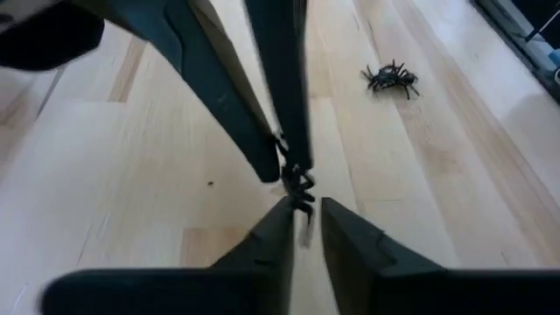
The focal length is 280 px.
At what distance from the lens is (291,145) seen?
0.074 m

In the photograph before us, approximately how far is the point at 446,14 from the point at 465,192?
214 mm

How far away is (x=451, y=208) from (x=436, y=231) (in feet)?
0.061

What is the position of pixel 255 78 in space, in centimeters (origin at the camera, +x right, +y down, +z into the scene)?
(-1.9, -5.6, 19.3)

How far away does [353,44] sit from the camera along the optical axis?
0.231 meters

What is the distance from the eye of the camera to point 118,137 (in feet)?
0.499

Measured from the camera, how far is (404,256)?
2.47 inches

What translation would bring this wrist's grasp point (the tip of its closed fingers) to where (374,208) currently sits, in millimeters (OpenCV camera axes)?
(38, 6, 38)

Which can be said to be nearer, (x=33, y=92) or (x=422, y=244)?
(x=422, y=244)

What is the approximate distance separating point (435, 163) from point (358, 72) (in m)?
0.086

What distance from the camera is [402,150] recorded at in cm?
17.2

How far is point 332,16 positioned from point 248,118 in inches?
8.73

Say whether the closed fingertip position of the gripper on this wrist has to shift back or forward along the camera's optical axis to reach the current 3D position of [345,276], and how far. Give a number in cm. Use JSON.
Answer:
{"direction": "back", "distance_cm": 3.2}

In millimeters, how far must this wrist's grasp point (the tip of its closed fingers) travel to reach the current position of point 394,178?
74

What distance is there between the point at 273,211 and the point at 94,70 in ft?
0.533

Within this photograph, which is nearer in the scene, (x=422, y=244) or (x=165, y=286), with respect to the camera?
(x=165, y=286)

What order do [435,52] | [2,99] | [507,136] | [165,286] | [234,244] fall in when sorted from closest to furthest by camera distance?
[165,286] < [234,244] < [2,99] < [507,136] < [435,52]

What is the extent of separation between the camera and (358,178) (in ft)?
0.516

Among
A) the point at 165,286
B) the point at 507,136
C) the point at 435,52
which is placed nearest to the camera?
the point at 165,286

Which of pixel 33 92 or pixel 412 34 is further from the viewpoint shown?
pixel 412 34

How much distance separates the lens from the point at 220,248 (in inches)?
4.97

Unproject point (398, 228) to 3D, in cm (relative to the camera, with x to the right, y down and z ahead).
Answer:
(5.9, 3.5, 14.3)

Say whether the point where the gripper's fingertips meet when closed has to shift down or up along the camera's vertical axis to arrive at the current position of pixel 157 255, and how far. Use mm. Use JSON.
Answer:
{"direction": "down", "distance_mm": 22}

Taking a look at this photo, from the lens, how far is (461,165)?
172 mm

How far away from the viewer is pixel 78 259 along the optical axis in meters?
0.116

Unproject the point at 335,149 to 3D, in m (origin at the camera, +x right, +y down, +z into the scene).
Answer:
(0.031, -0.006, 0.167)
